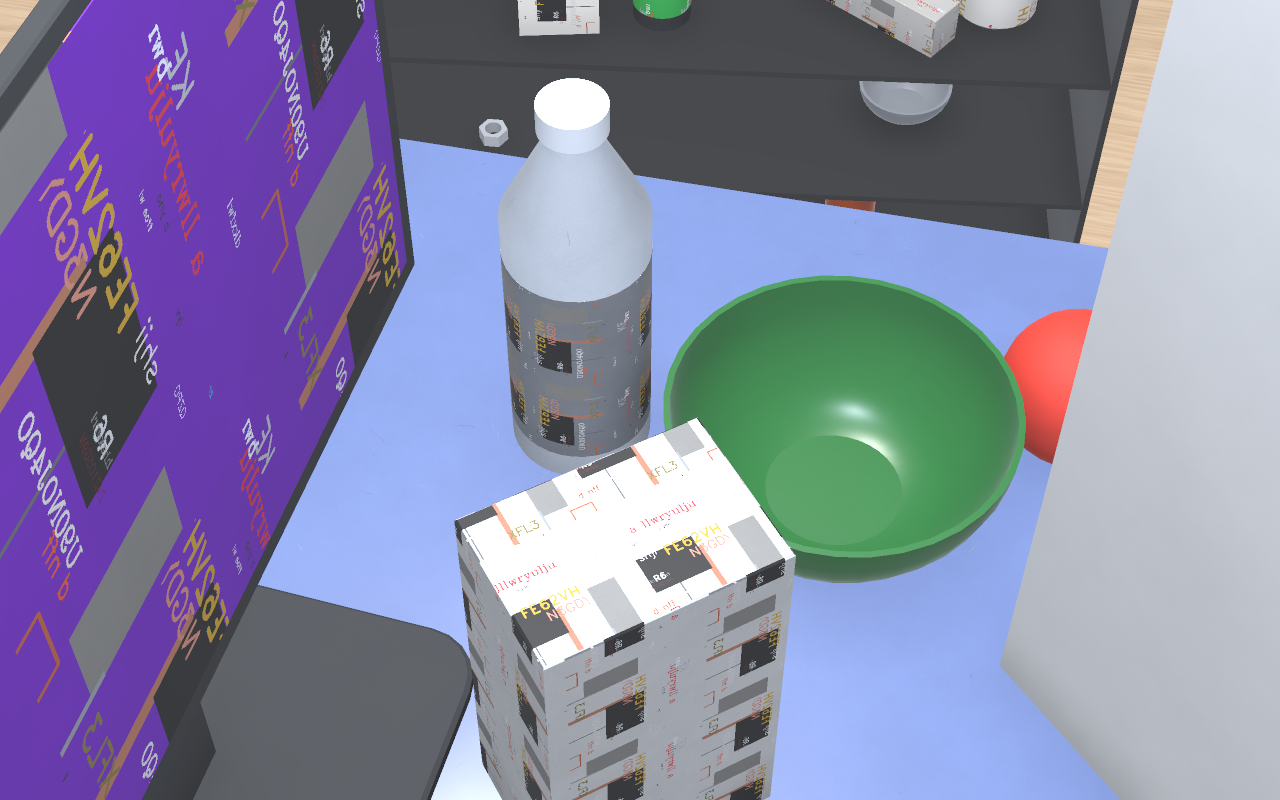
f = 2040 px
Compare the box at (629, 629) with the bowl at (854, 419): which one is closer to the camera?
The box.
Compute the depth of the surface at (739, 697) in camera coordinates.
30.0 inches.
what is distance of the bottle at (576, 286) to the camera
33.2 inches.
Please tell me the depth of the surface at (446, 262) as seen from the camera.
40.5 inches.
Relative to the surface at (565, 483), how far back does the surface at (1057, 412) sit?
7.1 inches.
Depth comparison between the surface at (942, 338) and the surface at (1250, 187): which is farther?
The surface at (942, 338).
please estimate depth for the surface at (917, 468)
37.0 inches.
